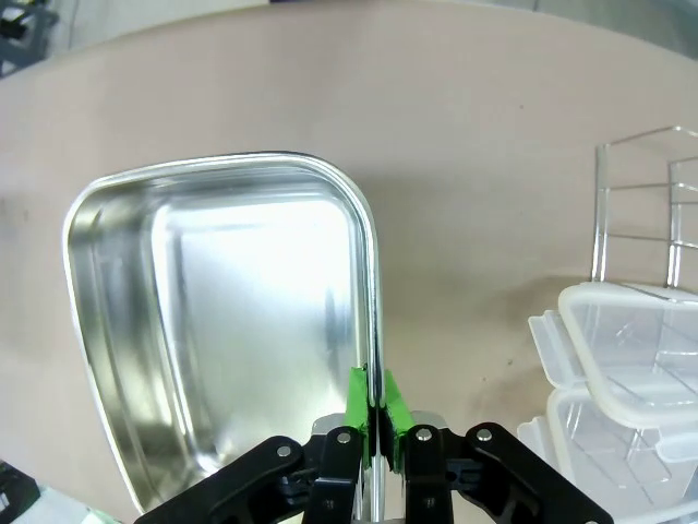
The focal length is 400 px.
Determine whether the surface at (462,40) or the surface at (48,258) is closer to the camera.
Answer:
The surface at (462,40).
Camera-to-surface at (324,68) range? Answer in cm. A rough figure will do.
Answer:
29 cm.
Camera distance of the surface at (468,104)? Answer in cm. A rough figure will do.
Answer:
28 cm.
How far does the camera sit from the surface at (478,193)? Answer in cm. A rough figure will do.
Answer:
29 cm.
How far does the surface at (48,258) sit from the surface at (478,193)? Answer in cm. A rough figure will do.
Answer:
44 cm.
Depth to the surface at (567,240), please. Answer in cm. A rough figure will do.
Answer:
29 cm.
